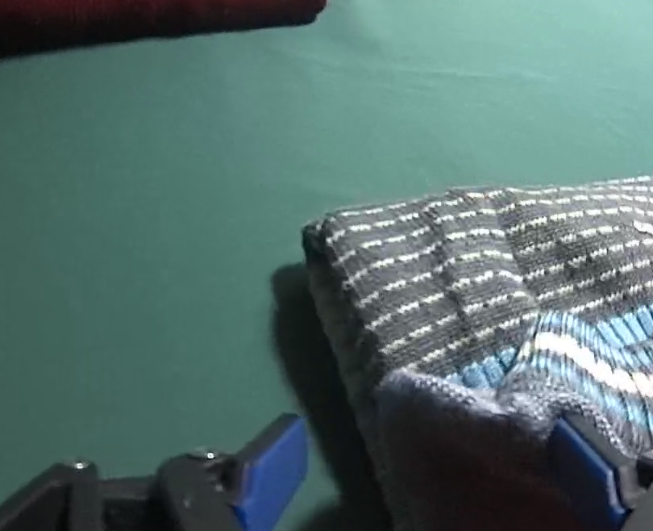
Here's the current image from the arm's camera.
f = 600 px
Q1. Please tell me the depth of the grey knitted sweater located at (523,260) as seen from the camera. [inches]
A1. From the lens, the grey knitted sweater located at (523,260) is about 9.0 in away.

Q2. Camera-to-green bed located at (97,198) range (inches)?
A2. The green bed located at (97,198) sits 11.2 in from the camera.

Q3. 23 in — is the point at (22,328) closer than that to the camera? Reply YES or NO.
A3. YES

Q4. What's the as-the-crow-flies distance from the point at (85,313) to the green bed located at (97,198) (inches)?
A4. The point at (85,313) and the green bed located at (97,198) sit about 2.7 in from each other.

